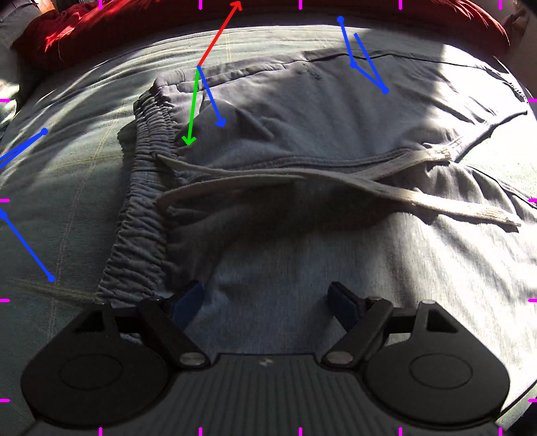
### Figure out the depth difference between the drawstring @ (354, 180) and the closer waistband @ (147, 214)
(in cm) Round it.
About 3 cm

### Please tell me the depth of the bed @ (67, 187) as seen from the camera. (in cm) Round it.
About 21 cm

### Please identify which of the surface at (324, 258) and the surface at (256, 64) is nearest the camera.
The surface at (324, 258)

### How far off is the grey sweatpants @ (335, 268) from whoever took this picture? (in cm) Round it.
About 17 cm

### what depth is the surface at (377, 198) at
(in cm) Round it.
About 19 cm

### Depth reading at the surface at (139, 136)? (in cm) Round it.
About 21 cm

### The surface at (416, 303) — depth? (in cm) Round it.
About 15 cm

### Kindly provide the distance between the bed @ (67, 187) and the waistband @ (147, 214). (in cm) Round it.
About 16 cm

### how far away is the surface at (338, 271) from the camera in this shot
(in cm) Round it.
About 16 cm

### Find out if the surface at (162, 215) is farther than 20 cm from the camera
No

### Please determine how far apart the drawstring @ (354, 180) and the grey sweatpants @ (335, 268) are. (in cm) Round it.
About 7 cm

